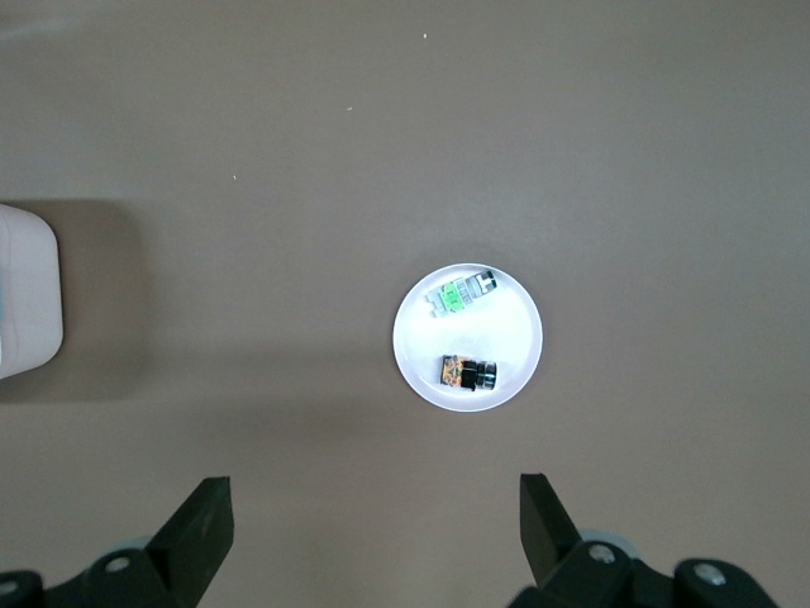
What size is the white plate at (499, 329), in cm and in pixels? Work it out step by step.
Physical size ~ 18.5 cm
Edge pixels: (392, 337), (542, 337)
Size in pixels = 542 - 392 = 150 px
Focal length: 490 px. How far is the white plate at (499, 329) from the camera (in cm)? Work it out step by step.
Distance from the camera = focal length * physical size / size in pixels = 490 * 18.5 / 150 = 60.4 cm
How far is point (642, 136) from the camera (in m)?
0.607
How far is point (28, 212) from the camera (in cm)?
61.7
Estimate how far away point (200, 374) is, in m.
0.630
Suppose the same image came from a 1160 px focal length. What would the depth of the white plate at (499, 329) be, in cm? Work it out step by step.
Distance from the camera = focal length * physical size / size in pixels = 1160 * 18.5 / 150 = 143.1 cm
